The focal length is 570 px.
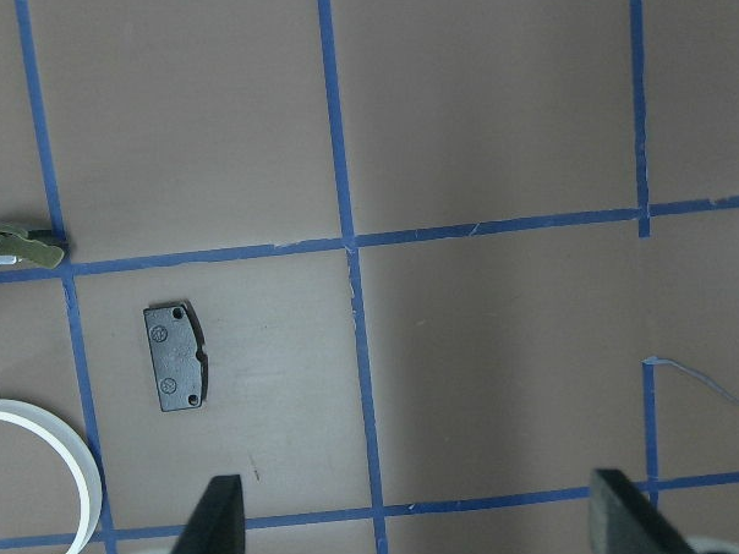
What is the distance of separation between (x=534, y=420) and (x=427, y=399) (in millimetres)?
94

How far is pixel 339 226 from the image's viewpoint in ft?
1.541

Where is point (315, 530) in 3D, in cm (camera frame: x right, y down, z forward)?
(-4.8, 22.5, 50.2)

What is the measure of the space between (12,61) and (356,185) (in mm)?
294

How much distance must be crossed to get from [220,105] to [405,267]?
0.199 meters

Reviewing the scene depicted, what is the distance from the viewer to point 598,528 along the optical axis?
0.458ft

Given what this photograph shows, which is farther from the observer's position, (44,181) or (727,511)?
(727,511)

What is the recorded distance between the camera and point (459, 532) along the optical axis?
0.501 metres

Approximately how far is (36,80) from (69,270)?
0.512 feet

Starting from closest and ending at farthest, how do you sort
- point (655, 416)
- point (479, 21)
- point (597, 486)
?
point (597, 486)
point (479, 21)
point (655, 416)

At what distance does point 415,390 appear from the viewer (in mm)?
486

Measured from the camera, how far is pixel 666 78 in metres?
0.454

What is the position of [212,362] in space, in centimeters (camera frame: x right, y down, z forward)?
(-13.4, 7.3, 48.4)

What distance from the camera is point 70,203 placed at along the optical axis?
1.538 feet

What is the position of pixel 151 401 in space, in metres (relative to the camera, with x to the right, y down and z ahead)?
(-0.189, 0.108, 0.488)

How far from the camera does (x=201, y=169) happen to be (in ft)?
1.525

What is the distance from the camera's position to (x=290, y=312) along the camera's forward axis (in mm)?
479

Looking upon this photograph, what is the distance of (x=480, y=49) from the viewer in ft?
1.482

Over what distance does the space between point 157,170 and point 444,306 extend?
26.3cm

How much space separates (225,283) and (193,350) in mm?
62

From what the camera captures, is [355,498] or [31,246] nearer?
[31,246]

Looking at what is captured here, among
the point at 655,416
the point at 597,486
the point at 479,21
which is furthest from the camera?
the point at 655,416
